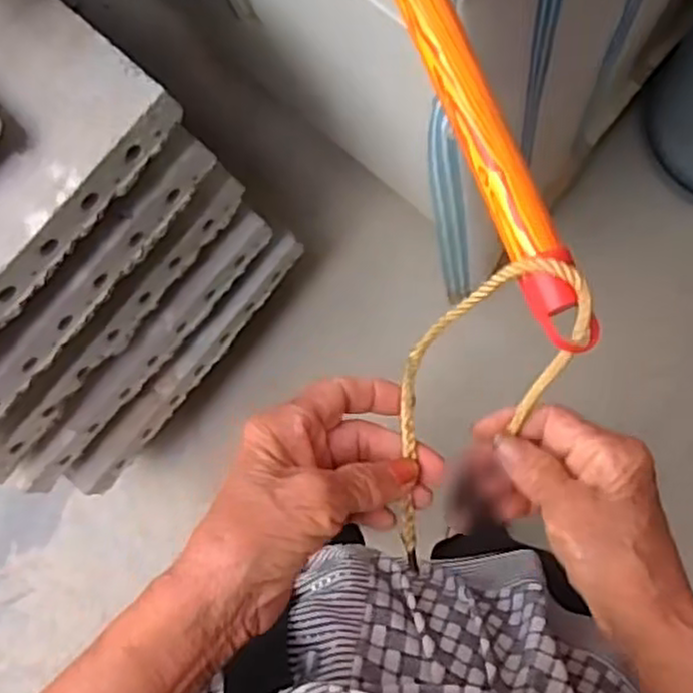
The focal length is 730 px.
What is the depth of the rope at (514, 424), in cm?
34.9
